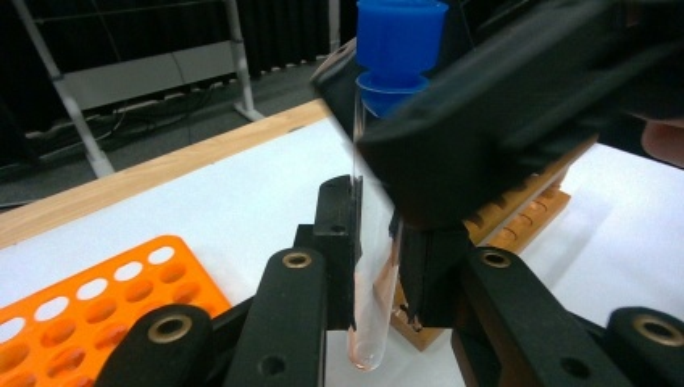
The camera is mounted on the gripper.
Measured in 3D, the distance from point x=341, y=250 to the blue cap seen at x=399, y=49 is 0.042 metres.
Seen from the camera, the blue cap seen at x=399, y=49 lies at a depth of 0.060 metres.
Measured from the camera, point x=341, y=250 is 0.076 metres away.
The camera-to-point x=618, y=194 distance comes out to 0.384 metres.
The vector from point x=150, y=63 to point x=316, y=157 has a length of 1.434 metres.
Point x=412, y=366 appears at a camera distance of 0.236 metres.
